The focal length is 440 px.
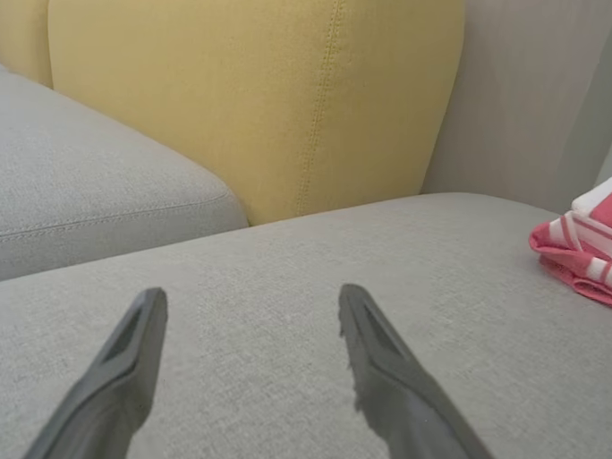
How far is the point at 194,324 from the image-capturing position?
228 mm

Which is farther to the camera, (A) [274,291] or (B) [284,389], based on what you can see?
(A) [274,291]

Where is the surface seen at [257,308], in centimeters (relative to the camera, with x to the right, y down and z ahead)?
(-2.8, 4.6, 25.0)

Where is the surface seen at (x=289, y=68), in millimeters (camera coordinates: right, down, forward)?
(-22, -201, 566)

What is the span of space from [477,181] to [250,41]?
1.361 ft

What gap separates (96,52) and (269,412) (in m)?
1.064

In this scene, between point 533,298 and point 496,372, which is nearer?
point 496,372

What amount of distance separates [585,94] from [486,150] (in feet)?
0.469

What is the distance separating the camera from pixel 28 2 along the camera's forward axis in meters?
1.305

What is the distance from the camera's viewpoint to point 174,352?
0.669 feet

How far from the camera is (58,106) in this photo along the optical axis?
2.664ft

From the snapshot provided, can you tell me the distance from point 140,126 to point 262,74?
1.263 feet

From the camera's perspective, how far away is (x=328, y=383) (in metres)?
0.200

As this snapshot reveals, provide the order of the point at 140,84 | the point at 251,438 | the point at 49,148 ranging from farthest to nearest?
the point at 140,84 > the point at 49,148 > the point at 251,438

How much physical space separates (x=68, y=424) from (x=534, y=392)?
22.3 centimetres

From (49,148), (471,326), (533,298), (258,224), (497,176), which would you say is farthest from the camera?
(497,176)

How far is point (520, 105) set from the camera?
69.3 cm

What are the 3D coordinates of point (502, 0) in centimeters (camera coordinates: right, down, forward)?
(28.2, -33.2, 69.0)

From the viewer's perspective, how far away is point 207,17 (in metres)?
0.667

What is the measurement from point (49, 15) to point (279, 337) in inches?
55.52

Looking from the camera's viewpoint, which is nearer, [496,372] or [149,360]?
[149,360]

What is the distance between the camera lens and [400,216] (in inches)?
18.24

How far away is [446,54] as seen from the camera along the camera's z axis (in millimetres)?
673
